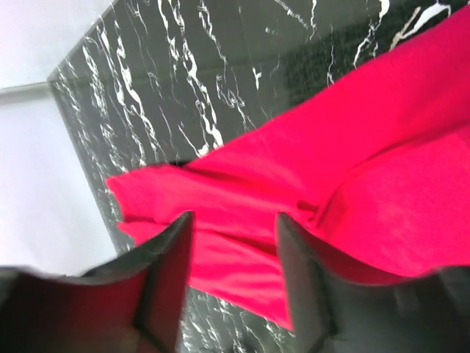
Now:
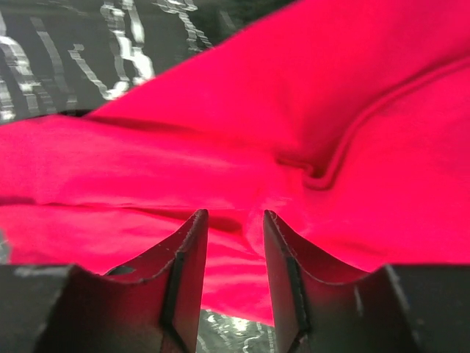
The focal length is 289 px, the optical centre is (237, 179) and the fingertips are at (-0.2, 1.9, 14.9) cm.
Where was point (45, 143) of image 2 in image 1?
[162, 182]
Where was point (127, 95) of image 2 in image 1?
[209, 155]
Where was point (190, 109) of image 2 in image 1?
[244, 168]
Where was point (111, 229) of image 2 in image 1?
[199, 244]
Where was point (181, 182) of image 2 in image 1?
[240, 216]
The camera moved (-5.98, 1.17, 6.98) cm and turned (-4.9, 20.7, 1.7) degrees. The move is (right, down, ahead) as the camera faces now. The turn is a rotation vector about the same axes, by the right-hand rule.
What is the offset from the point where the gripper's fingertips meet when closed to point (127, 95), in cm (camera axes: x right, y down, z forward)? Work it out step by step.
Same point in image 1: (209, 155)
Lens distortion: small
With the camera's turn undone = (209, 155) rotated by (4.9, -20.7, -1.7) degrees = (92, 128)
Shift in x = 92 - 127 = -35 px
Pixels from centre = 92 - 237 = -145 px
Depth = (focal length · move right - pixels from centre · move ahead) / shift = (289 · (-5.98) - (-145) · 6.98) / (-35) = (-1728.22 - (-1012.1)) / (-35) = -716.12 / (-35) = 20.5 cm
Right of the camera ≈ -8.0 cm
Down from the camera ≈ -6.1 cm
From the fingertips = (right, down, depth) - fingertips = (-8.0, -6.1, 20.5) - (-0.2, 1.9, 14.9) = (-7.8, -8.0, 5.6) cm
Between the fingers? no
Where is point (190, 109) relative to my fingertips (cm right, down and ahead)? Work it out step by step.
Same point in image 1: (244, 168)
Lens distortion: small
With the camera's turn undone = (244, 168) rotated by (4.9, -20.7, -1.7) degrees = (135, 143)
Shift in x = 135 - 190 = -55 px
Pixels from centre = 135 - 237 = -102 px
Depth = (focal length · move right - pixels from centre · move ahead) / shift = (289 · (-5.98) - (-102) · 6.98) / (-55) = (-1728.22 - (-711.96)) / (-55) = -1016.26 / (-55) = 18.5 cm
Right of the camera = (x - centre x) · depth / focal length = (190 - 237) · 18.5 / 289 = -3.0 cm
Down from the camera = (y - centre y) · depth / focal length = (109 - 179) · 18.5 / 289 = -4.5 cm
From the fingertips = (right, down, depth) - fingertips = (-3.0, -4.5, 18.5) - (-0.2, 1.9, 14.9) = (-2.8, -6.4, 3.6) cm
Between the fingers? no
